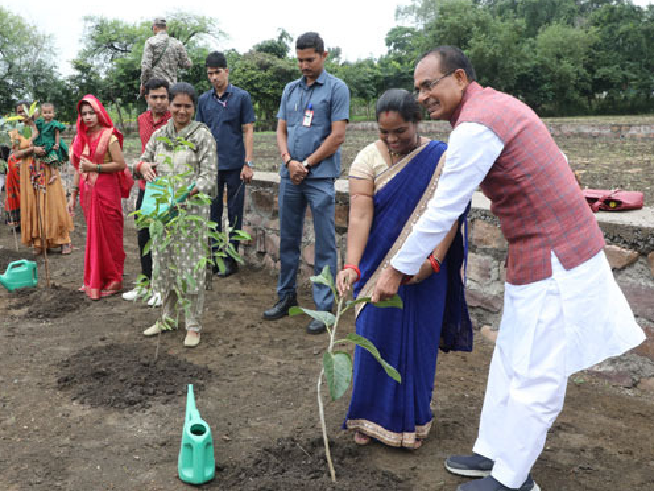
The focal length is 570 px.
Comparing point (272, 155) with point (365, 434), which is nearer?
point (365, 434)

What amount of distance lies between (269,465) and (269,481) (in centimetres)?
14

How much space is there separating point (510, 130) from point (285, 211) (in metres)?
2.52

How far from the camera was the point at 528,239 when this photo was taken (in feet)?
6.86

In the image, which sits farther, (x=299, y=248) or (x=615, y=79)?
(x=615, y=79)

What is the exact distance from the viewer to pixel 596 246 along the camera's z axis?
6.76 ft

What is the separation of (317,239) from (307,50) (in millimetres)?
1311

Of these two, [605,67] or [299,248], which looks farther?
[605,67]

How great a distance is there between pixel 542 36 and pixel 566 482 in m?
41.3

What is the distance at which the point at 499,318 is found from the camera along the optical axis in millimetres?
3644

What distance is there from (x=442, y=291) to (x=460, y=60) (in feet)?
2.99

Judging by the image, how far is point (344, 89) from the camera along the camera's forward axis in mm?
4059

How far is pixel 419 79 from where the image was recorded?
2.11 metres

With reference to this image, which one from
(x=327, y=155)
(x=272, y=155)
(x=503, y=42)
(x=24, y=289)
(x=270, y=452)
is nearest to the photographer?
(x=270, y=452)

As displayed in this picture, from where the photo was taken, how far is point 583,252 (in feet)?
6.65

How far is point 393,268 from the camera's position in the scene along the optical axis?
2.11 meters

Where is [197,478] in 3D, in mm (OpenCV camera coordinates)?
(-515, 923, 2214)

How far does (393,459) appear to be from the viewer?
2450mm

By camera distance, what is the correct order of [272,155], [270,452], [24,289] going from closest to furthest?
1. [270,452]
2. [24,289]
3. [272,155]

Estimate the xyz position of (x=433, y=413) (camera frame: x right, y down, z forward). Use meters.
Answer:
(0.51, 0.83, 2.86)

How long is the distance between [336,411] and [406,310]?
0.83m

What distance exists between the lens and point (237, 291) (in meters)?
4.95

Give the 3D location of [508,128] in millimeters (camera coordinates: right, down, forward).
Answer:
(601, -390, 1983)
